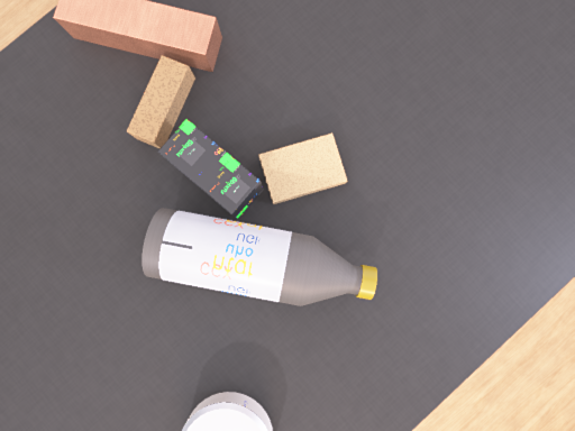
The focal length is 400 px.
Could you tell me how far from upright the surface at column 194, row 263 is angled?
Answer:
72 degrees.
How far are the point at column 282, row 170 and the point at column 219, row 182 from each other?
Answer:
6.9 cm.
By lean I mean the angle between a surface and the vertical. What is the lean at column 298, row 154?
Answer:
90 degrees.
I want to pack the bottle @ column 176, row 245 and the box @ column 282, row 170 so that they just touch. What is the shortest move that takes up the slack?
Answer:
2.8 cm.
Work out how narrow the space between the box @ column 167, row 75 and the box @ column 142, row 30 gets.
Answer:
0.7 cm.
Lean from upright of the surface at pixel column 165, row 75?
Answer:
90 degrees.
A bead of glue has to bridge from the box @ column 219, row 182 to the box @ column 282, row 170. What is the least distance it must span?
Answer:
0.5 cm.
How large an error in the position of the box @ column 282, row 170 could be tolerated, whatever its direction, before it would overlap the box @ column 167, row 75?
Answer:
9.5 cm.
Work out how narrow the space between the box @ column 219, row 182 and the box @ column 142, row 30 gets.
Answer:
6.8 cm.
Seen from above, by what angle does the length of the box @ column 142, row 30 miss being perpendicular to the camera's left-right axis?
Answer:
76 degrees.
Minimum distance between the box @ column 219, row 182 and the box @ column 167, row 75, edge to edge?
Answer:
1.8 cm.
